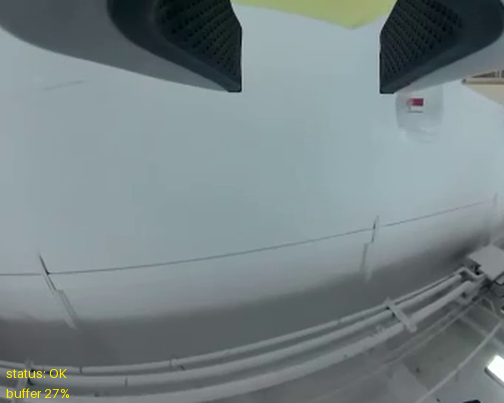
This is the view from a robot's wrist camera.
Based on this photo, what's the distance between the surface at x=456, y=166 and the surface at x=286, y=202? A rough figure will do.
1.9m
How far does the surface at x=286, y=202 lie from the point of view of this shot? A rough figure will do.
1.4m
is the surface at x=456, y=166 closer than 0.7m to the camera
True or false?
False
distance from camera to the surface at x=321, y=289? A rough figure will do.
1.8m
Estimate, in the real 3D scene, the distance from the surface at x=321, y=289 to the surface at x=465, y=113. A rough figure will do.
2.2m
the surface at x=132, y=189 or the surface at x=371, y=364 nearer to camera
The surface at x=132, y=189
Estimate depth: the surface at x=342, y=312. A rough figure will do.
2.0m
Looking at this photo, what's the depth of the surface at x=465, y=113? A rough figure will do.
1.4m
